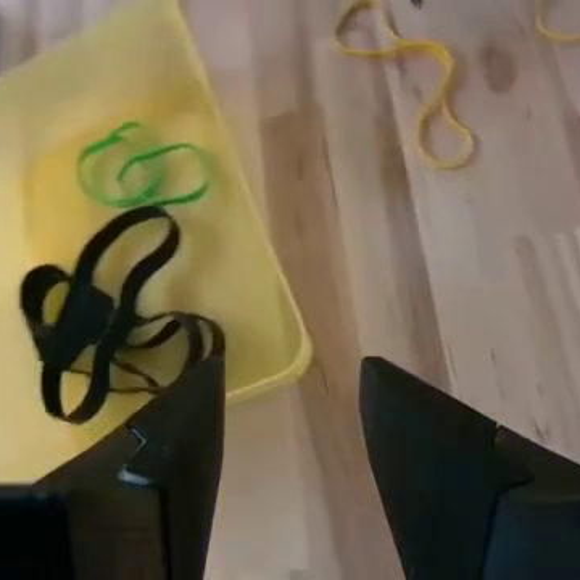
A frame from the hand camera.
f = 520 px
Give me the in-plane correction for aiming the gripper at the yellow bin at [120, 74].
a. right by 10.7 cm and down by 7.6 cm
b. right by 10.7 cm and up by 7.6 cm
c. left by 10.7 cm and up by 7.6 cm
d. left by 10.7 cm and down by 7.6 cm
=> c. left by 10.7 cm and up by 7.6 cm
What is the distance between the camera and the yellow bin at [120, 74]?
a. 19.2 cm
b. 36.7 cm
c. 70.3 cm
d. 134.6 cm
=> b. 36.7 cm
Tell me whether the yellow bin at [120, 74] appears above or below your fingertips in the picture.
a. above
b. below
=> a. above
